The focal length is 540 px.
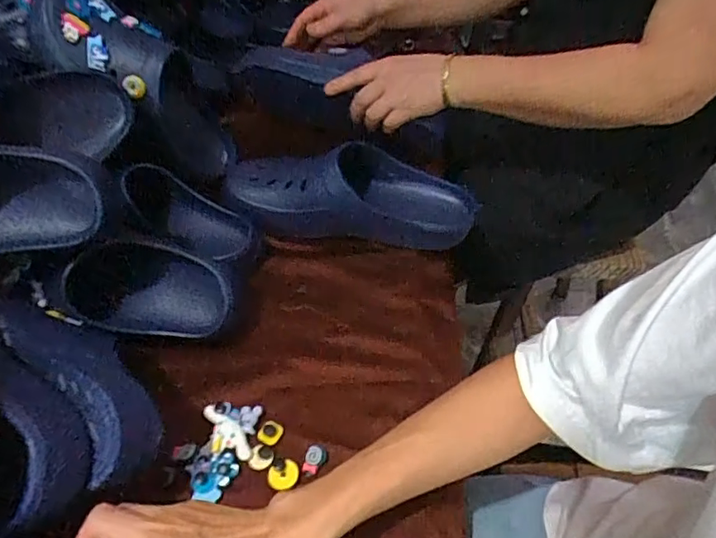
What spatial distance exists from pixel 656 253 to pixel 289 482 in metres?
1.59

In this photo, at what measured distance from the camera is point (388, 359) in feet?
1.73

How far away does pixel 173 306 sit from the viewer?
21.19 inches

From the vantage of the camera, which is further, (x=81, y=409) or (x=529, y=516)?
(x=529, y=516)

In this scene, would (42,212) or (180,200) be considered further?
(180,200)

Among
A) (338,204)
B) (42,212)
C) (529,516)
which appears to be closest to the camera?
(42,212)

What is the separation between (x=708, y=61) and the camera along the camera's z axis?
49.7 centimetres

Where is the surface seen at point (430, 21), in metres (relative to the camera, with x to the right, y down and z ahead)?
(0.112, -0.382, 0.833)

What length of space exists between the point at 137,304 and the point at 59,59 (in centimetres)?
30.2

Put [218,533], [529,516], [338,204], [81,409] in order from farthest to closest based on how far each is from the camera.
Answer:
[338,204] > [529,516] > [81,409] > [218,533]

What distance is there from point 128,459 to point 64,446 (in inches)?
2.32

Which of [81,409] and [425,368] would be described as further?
[425,368]

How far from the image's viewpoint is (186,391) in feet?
1.67

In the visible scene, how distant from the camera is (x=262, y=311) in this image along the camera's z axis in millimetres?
572

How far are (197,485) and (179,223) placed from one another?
0.964ft

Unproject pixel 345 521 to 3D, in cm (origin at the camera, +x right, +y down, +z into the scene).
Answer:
(-0.8, 16.5, 35.2)

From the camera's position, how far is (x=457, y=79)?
617 millimetres

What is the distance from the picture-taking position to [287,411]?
50.4 cm

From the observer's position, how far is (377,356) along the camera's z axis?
20.92 inches

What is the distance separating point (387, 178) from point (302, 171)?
11.0 centimetres

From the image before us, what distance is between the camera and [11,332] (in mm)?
445

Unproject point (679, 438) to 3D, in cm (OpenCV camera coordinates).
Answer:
(22.8, 12.0, 38.2)

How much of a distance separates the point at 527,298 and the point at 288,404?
1.517 feet
